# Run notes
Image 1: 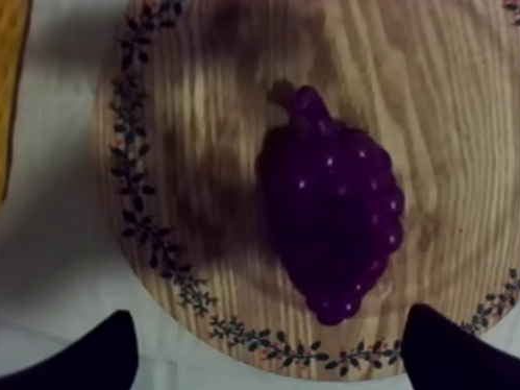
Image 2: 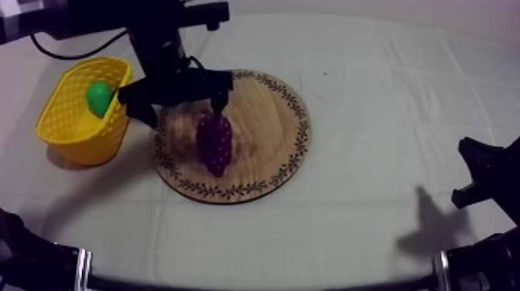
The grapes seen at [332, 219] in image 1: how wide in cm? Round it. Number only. 9
